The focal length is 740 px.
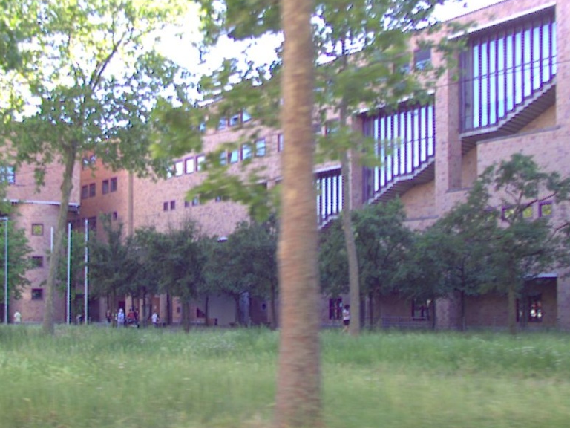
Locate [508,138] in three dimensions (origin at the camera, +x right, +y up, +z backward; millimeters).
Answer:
(13828, 4427, -48673)

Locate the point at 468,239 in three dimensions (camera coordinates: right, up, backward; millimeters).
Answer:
(7482, -1084, -31501)

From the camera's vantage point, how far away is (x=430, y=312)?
185 ft

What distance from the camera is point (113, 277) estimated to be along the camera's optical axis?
42054mm

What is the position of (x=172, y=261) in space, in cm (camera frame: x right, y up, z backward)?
(-578, -234, -3747)

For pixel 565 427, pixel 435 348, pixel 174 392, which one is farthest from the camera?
pixel 435 348

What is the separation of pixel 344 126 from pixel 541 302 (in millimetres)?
45924

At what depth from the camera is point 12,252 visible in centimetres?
6232

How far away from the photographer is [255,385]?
357 inches

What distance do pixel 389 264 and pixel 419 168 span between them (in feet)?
70.0

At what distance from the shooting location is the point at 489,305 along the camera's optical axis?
52.5 m

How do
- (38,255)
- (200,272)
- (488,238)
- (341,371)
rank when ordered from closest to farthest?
(341,371)
(488,238)
(200,272)
(38,255)

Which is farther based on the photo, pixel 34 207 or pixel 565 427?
pixel 34 207

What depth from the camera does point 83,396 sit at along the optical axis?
7.94m

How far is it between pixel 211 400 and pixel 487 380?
706 cm

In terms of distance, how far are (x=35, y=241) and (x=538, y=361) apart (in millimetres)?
67624

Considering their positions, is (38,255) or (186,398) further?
(38,255)

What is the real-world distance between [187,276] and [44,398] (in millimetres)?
30610

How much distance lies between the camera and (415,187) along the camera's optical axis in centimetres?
5777

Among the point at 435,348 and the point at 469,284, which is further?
the point at 469,284

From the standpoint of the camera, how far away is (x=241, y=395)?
860 cm

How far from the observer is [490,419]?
7126mm

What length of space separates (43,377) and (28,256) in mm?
58142
